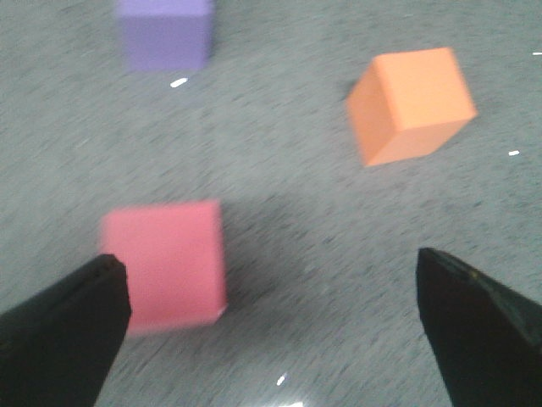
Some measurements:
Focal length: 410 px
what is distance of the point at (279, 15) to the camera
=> That's 0.373 m.
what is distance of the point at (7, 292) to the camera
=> That's 0.257 m.
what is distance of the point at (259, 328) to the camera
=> That's 0.274 m.
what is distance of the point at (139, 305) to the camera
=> That's 0.211 m.
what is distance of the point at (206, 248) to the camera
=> That's 0.226 m.
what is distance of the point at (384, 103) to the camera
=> That's 0.291 m.
